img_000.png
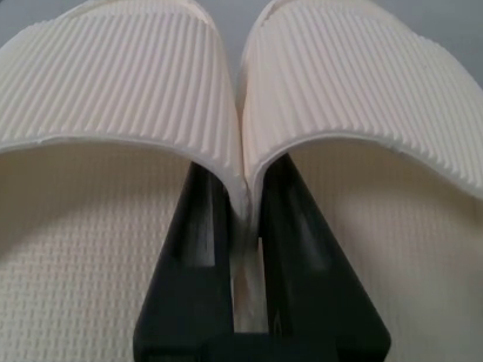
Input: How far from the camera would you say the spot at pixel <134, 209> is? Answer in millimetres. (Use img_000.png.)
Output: 124mm
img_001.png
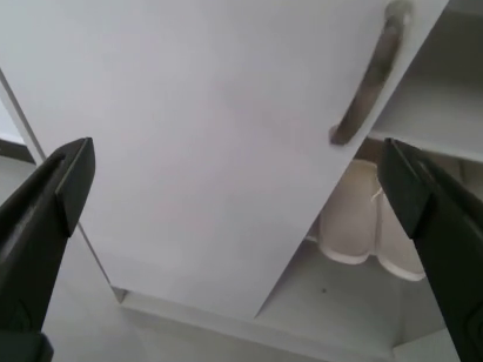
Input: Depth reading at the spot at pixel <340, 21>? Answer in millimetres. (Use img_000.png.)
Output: 134mm
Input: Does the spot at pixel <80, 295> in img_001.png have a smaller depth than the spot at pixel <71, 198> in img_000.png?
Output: no
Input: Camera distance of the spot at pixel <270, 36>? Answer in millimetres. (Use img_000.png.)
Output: 134mm
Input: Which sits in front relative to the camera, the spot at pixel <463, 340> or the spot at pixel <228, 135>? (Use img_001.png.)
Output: the spot at pixel <463, 340>
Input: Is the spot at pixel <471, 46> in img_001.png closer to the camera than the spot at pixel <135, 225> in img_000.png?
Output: no
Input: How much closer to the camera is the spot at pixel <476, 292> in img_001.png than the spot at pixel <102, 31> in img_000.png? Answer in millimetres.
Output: 37mm
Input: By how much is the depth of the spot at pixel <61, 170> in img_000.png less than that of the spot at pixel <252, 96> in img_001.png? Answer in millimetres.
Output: 135mm
